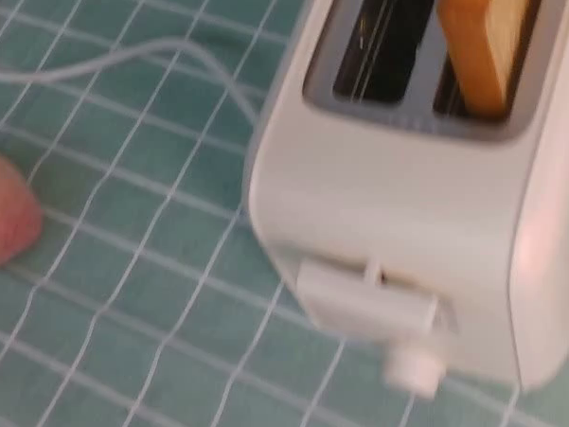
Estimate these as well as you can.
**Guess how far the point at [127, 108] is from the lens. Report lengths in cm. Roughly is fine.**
58

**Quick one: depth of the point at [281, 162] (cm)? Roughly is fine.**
33

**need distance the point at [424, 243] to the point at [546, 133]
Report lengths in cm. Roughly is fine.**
6

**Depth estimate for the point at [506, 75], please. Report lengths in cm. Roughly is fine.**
30

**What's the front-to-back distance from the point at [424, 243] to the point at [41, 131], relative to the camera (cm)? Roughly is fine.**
30

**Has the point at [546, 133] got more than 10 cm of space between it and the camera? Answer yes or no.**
yes

